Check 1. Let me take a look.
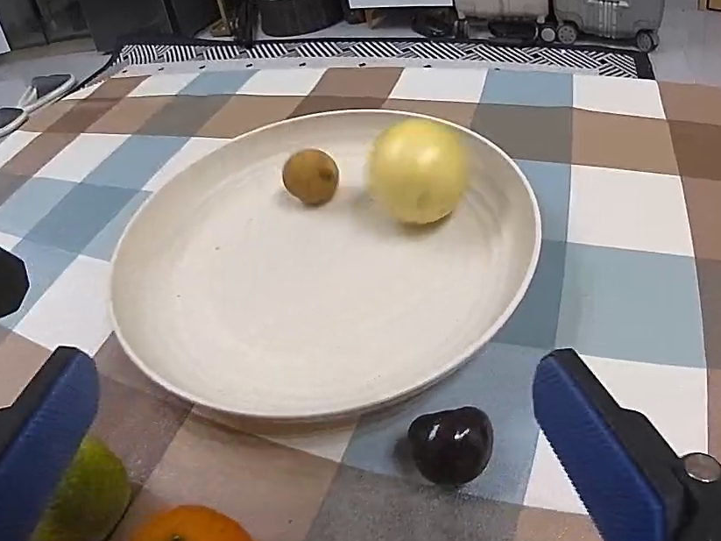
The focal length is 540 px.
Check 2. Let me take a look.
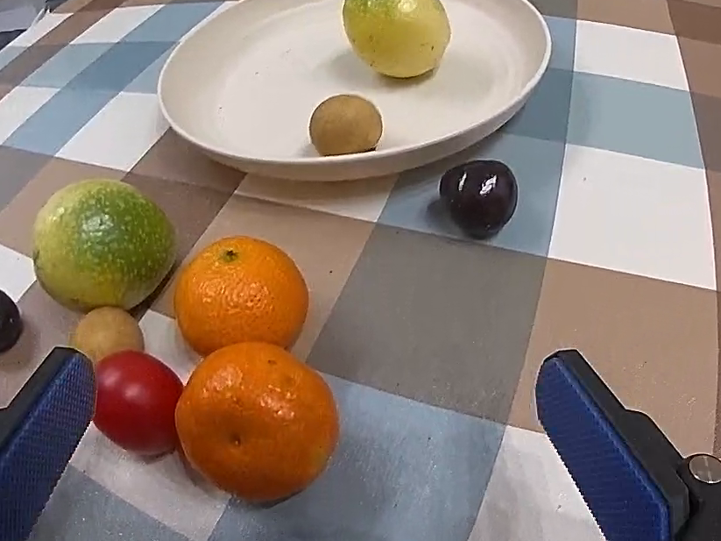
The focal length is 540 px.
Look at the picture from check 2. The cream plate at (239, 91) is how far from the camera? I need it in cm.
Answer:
About 28.3 cm.
